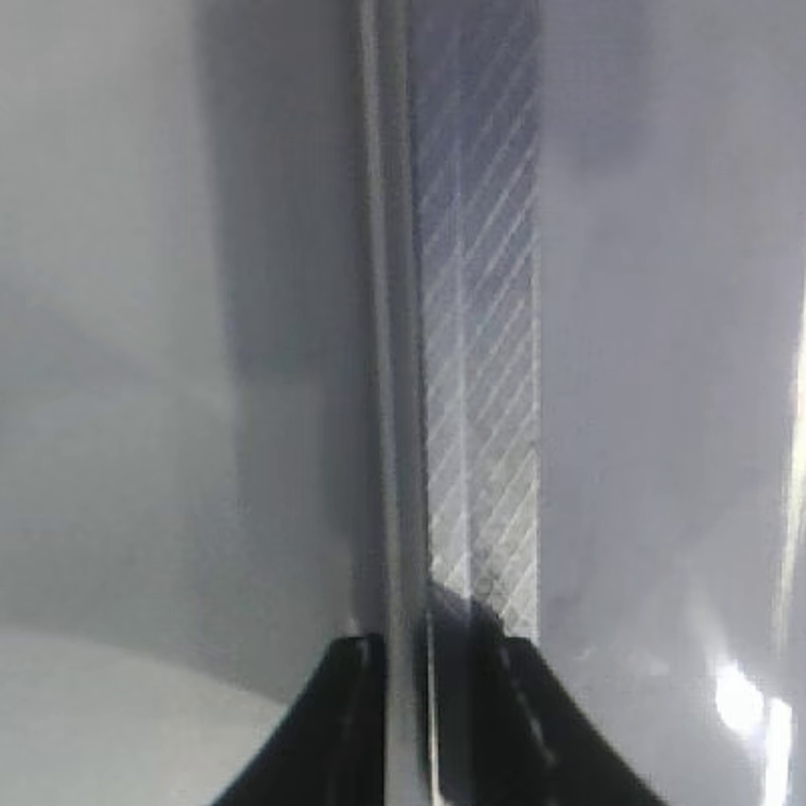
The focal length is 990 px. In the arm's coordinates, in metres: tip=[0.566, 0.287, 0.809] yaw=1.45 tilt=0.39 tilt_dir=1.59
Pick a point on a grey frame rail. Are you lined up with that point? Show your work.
Grey frame rail: at (396, 312)
Going straight down, the gripper lands at: (419, 719)
Error right in the image ≈ 0.000 m
Error up in the image ≈ 0.049 m
Image right, in the arm's axes = (cos(yaw), sin(yaw)) = (cos(1.45), sin(1.45)) = (0.121, 0.993)
Image up, in the arm's axes = (-sin(yaw), cos(yaw)) = (-0.993, 0.121)
Move = error right · image right + error up · image up = 0.000 · (0.121, 0.993) + 0.049 · (-0.993, 0.121) = (-0.049, 0.006) m
Target = tip + move = (0.566, 0.287) + (-0.049, 0.006) = (0.517, 0.293) m
Distance to move = √((-0.049)² + 0.006²) = 0.049 m
Lined up (within 0.02 m)? 0.049 ≥ 0.02, so no
